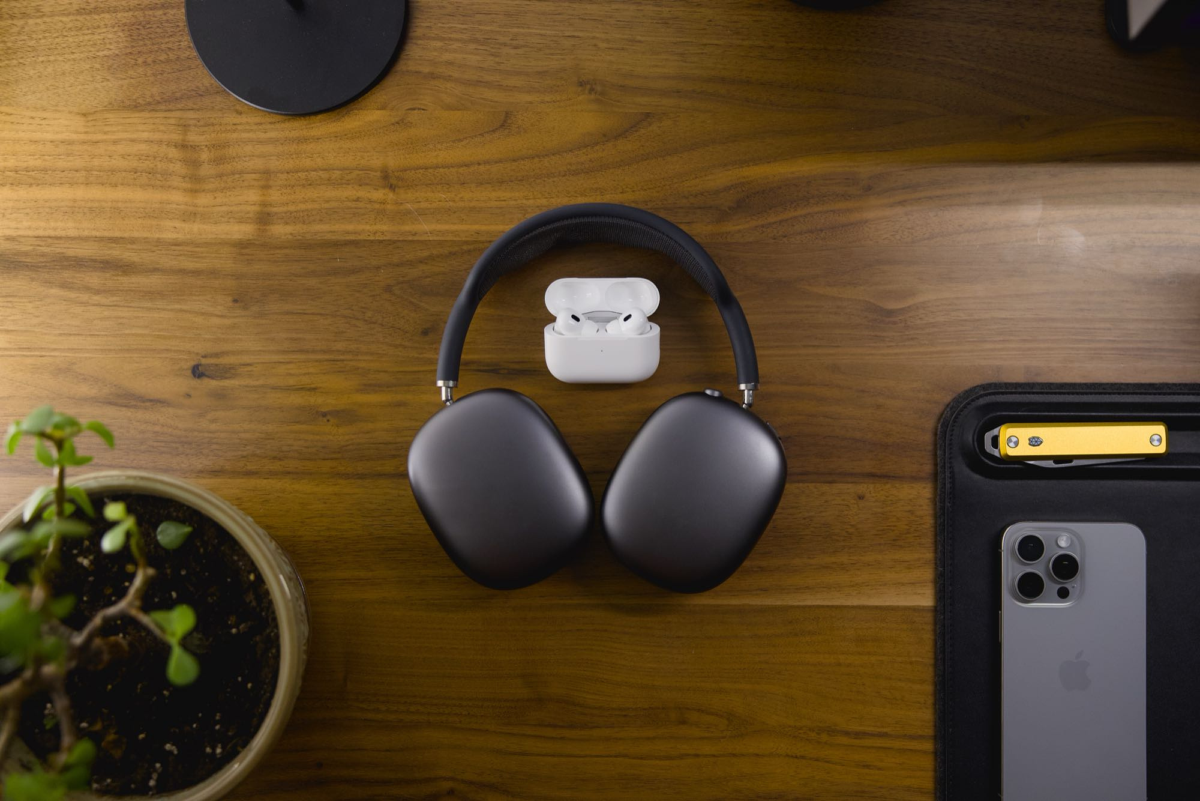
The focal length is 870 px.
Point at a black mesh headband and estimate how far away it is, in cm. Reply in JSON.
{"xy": [593, 232], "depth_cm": 46.8}
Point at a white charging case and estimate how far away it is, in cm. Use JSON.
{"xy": [602, 344], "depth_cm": 46.6}
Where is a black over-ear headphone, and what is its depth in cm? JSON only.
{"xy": [545, 484], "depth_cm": 43.0}
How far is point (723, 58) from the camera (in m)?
0.489
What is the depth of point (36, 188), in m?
0.496
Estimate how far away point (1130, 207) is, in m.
0.483
